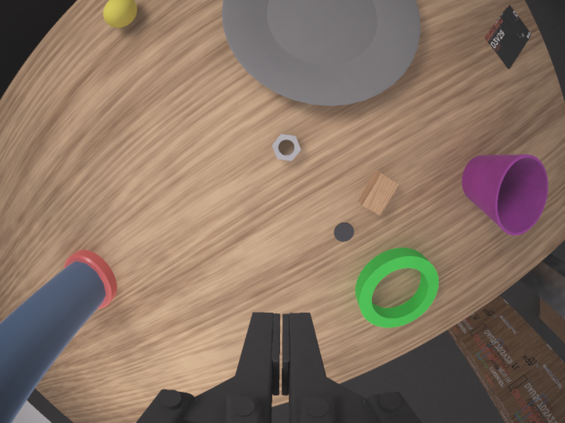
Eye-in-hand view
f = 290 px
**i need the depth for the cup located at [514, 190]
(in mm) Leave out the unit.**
268

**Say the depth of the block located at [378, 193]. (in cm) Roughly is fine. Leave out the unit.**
29

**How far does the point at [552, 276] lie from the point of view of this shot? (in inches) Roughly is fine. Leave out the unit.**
33

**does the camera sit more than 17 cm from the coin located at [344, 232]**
Yes.

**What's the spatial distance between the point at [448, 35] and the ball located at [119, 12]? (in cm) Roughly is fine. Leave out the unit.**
37

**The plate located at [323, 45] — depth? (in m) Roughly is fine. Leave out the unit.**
0.26

